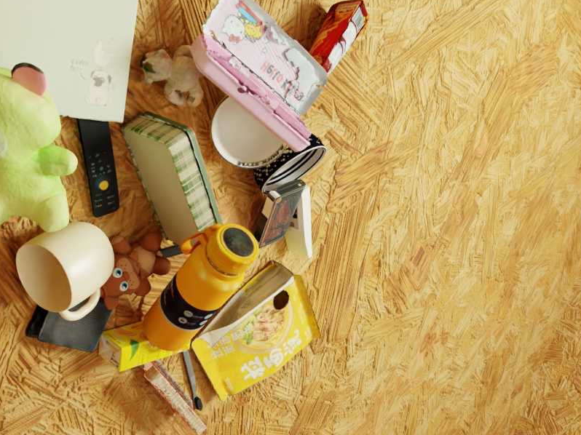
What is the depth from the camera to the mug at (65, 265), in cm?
84.3
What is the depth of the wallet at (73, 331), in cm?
91.6
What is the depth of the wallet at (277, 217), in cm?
110.6
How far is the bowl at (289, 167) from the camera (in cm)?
105.5
